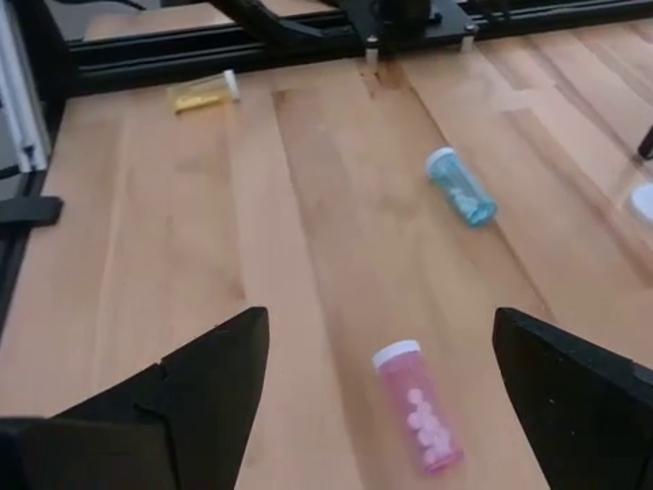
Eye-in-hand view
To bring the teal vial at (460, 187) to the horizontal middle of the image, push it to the left.
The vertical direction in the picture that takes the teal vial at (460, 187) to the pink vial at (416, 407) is down.
